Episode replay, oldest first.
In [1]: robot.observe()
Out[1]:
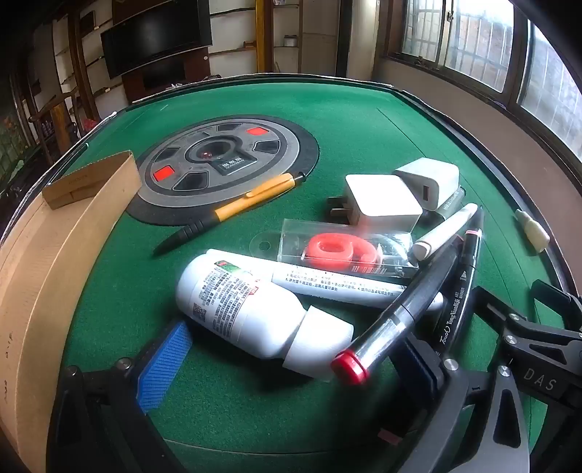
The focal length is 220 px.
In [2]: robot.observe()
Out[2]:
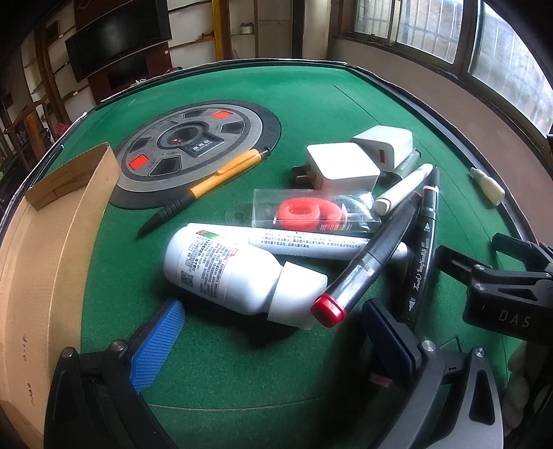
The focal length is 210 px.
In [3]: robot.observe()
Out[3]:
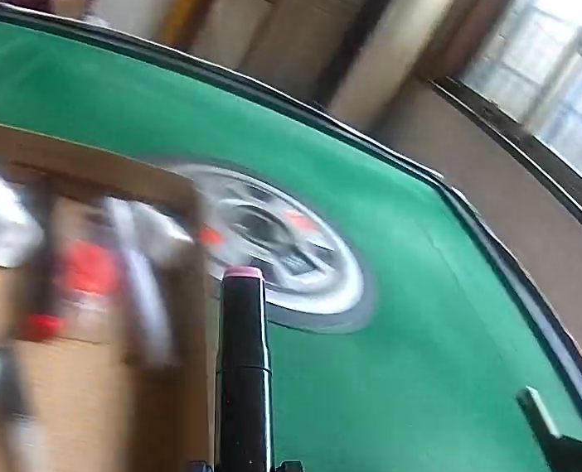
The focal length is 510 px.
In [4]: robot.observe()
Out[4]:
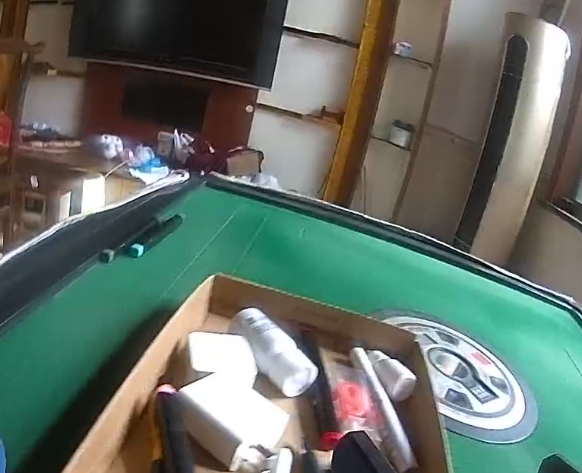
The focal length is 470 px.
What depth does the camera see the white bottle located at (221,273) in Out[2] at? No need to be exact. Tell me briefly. I'd estimate 88 millimeters.
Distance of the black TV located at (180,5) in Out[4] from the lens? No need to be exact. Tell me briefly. Roughly 2321 millimeters from the viewpoint.
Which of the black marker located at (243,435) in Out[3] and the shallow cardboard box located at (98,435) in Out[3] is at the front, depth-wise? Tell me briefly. The black marker is nearer the lens.
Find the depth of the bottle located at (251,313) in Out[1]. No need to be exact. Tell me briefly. 81 millimeters.
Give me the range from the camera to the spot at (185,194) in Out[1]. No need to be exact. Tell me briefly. Roughly 175 millimeters from the viewpoint.
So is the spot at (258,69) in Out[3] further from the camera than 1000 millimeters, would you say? yes
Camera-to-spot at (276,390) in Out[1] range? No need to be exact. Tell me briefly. The spot at (276,390) in Out[1] sits about 92 millimeters away.
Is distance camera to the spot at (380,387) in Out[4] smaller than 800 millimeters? yes
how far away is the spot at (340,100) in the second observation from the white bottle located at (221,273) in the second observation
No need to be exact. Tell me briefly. Just about 334 millimeters.
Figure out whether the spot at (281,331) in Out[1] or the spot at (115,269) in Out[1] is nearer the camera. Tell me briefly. Pretty sure it's the spot at (281,331) in Out[1].
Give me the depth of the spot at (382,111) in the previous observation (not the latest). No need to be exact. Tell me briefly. Approximately 2317 millimeters.
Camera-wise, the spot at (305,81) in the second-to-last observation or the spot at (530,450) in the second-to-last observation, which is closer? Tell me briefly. The spot at (530,450) in the second-to-last observation is nearer.
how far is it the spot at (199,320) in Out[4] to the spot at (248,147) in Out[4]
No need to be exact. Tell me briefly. ~2349 millimeters
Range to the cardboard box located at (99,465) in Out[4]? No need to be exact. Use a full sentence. The cardboard box located at (99,465) in Out[4] sits about 209 millimeters away.
